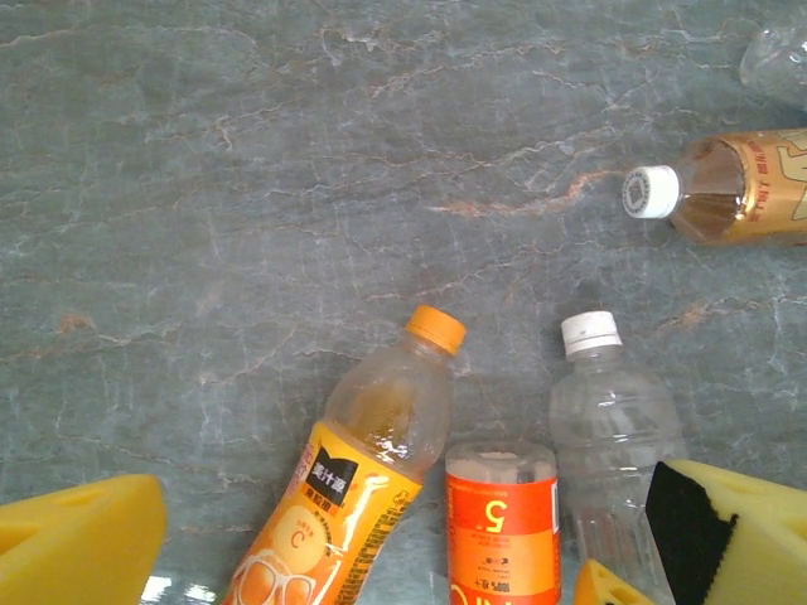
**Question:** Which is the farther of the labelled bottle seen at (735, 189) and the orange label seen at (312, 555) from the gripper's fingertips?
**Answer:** the labelled bottle

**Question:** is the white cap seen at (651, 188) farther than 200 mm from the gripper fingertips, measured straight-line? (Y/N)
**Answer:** Y

